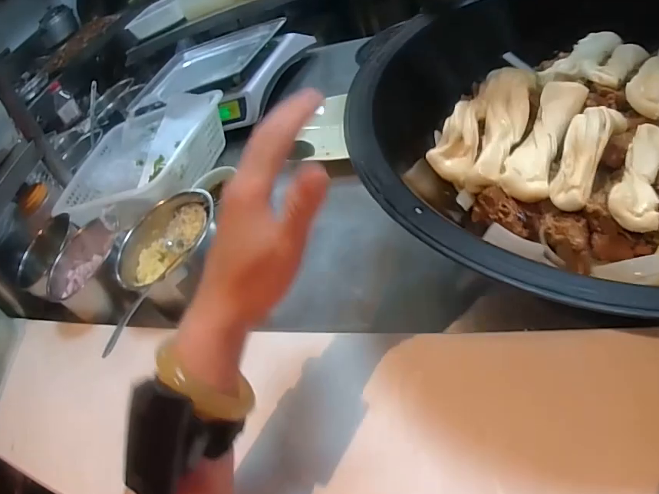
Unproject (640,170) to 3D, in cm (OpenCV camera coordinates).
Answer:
(24.4, -6.6, 31.4)

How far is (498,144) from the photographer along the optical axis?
0.39m

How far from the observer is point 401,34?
1.585 ft

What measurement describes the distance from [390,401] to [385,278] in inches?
6.44

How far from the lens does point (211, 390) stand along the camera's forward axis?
0.28 metres

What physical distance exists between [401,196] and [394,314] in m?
0.19

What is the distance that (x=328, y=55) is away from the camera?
104.0 centimetres

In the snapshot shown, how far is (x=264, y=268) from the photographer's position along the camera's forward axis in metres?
0.26

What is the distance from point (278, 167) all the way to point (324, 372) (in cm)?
22.1

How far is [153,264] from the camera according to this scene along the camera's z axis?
2.001ft

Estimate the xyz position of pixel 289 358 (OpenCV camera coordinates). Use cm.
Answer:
(-4.1, 10.5, 44.6)

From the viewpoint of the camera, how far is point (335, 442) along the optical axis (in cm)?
37.4

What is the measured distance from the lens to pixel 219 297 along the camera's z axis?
26.7cm

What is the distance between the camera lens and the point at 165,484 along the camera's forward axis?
23.6cm

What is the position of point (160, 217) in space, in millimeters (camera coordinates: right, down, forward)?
(-238, -42, 624)
